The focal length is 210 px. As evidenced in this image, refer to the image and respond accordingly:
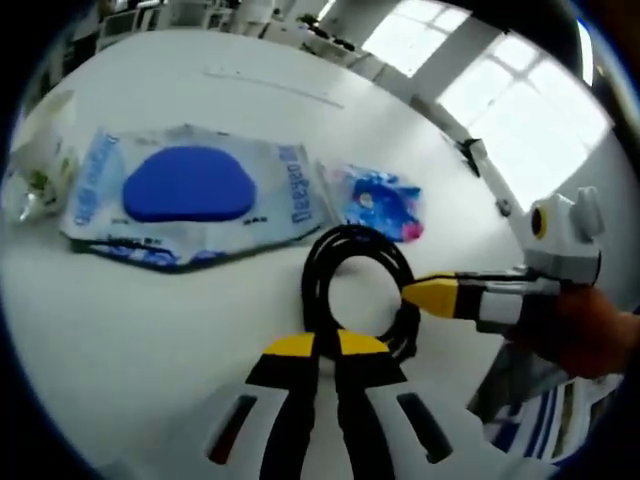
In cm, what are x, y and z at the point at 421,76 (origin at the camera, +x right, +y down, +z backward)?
(135.1, -231.9, -212.9)

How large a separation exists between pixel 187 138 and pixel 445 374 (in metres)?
0.356

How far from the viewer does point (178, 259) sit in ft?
0.358

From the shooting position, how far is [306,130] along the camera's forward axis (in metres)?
0.267

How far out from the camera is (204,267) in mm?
123

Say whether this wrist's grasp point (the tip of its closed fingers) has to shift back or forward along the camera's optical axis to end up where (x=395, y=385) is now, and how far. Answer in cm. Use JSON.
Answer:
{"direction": "back", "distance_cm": 6.4}

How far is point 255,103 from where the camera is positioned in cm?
24.6

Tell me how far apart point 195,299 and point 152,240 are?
0.160ft

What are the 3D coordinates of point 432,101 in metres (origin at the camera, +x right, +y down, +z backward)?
(1.402, -1.826, -2.115)

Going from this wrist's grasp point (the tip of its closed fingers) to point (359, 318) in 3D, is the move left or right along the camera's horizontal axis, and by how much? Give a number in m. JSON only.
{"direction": "right", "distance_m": 0.029}

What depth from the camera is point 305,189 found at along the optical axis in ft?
0.575

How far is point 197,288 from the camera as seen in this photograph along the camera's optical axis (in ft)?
0.374

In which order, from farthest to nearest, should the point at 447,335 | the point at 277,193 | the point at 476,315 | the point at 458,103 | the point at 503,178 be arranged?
the point at 458,103, the point at 503,178, the point at 447,335, the point at 277,193, the point at 476,315

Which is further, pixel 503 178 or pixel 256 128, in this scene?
pixel 503 178

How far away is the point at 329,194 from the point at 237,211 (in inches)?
4.08

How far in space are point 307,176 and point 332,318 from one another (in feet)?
0.391

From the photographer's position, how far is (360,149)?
0.316 metres

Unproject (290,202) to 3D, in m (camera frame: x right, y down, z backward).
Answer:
(-0.030, -0.030, -0.172)

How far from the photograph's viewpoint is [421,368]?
0.166 m

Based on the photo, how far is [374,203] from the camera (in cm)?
24.1

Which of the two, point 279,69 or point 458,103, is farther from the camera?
point 458,103

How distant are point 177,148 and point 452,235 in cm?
42.3

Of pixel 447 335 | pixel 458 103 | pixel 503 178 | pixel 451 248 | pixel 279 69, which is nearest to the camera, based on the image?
pixel 447 335

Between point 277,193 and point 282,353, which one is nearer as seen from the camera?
point 282,353

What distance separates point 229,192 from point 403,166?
0.338 meters

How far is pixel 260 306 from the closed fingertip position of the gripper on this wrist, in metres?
0.042

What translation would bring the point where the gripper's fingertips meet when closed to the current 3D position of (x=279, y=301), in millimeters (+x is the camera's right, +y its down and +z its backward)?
(-30, -8, -14)
